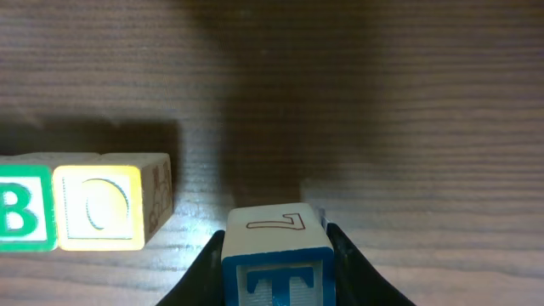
What's the range from the camera to the surface at (290, 172)? In millimeters, please. Reply in plain English.

The depth of the surface at (290, 172) is 123 millimetres.

For this image, determine the depth of the surface at (61, 106). In millimeters, please. Reply in plain English.

In camera coordinates, the surface at (61, 106) has a depth of 117 millimetres.

With the surface at (379, 287) as zero, what's the depth of the surface at (157, 111)? In millimeters, please. Reply in plain English.

The front-to-back separation from the surface at (379, 287) back to the surface at (157, 111) is 59 millimetres.

What's the z-distance of the surface at (42, 129) from the camera? In millimeters, please. Reply in plain English.

Measured from the camera, the surface at (42, 129) is 118 millimetres away.

distance camera the surface at (408, 80)
In millimeters, please. Reply in plain English.

The distance between the lens and the surface at (408, 80) is 119 millimetres.

